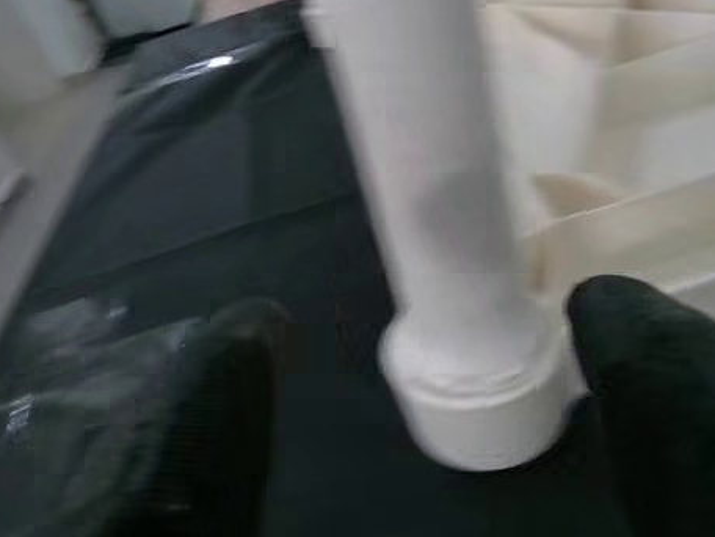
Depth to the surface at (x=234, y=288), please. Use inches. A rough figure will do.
around 12 inches

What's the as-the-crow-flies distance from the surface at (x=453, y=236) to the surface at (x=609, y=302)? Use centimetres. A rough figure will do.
around 8 centimetres

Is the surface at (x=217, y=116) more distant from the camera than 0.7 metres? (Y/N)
N

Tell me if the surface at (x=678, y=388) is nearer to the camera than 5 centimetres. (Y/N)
N

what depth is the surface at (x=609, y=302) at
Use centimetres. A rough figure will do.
around 9 centimetres

